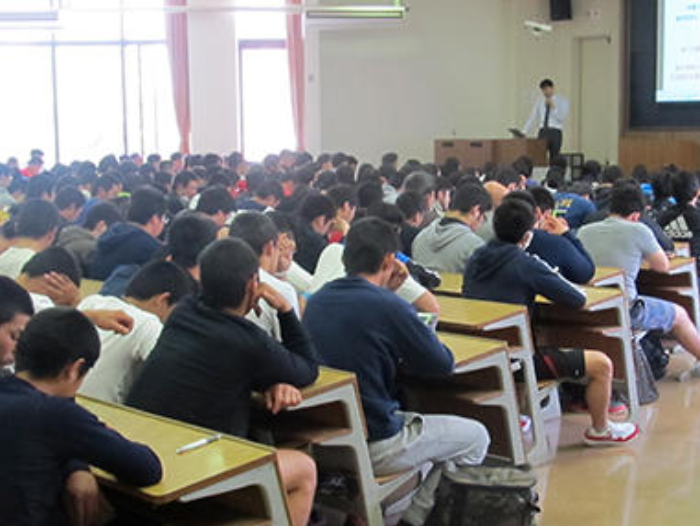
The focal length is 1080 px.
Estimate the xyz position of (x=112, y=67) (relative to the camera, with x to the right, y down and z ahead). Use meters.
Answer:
(-3.63, -3.01, 17.10)

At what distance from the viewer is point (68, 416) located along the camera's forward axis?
2.44 meters

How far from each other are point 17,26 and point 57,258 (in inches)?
553

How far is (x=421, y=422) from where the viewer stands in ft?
12.3

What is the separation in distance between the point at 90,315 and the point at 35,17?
47.7ft

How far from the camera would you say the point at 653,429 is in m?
5.34

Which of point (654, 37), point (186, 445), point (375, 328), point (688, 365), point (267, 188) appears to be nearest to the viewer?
point (186, 445)

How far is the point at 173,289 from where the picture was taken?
368cm

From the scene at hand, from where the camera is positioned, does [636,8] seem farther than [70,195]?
Yes

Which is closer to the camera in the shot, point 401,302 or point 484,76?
point 401,302

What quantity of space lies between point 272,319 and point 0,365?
3.65 feet

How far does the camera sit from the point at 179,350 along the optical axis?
3.16m

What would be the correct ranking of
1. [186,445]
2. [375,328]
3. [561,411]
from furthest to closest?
1. [561,411]
2. [375,328]
3. [186,445]

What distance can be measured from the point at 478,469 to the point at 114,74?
570 inches

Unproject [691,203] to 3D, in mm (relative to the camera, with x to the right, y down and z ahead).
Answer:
(2358, -413, 7290)

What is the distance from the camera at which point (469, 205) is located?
5.88 metres

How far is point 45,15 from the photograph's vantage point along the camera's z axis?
16784mm

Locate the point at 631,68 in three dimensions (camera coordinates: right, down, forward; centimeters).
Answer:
(395, -272, 1495)

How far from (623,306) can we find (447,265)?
0.99 metres

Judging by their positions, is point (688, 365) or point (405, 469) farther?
point (688, 365)

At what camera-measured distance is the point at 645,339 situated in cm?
621

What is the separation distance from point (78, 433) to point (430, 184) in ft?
18.5

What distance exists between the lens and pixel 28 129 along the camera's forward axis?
57.2ft
